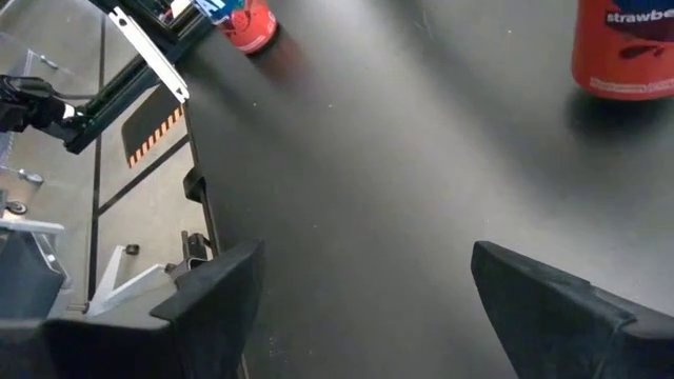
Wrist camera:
Query: How far is the can at (623, 43) from where the fingertips are (cm)?
Result: About 18.5 cm
